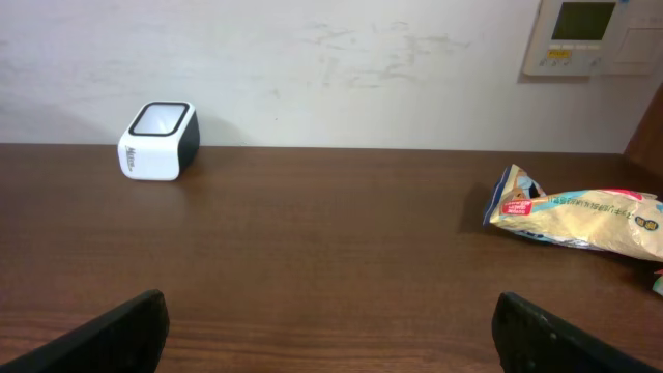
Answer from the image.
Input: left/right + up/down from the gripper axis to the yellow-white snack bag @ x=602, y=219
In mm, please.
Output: 288 millimetres to the right and 108 millimetres down
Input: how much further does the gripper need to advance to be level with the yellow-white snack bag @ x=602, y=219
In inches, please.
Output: 9.3 inches
